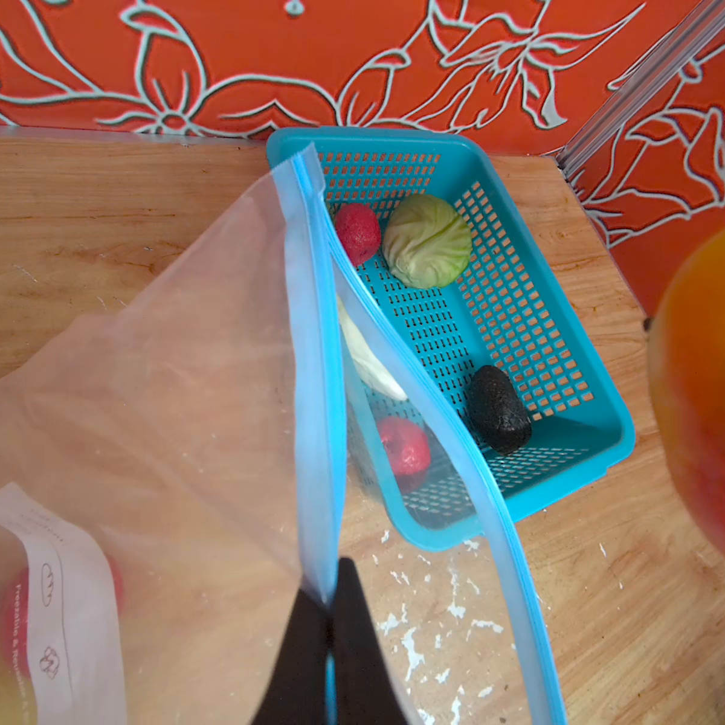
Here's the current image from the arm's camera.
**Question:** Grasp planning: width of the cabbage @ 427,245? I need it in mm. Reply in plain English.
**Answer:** Edge to edge, the cabbage @ 427,245 spans 94mm.

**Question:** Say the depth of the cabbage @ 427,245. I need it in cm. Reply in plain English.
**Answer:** The range from the camera to the cabbage @ 427,245 is 42cm.

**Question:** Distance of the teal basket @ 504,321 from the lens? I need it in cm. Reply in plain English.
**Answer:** The teal basket @ 504,321 appears at a camera distance of 45cm.

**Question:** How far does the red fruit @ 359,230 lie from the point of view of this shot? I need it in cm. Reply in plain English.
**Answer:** The red fruit @ 359,230 sits 42cm from the camera.

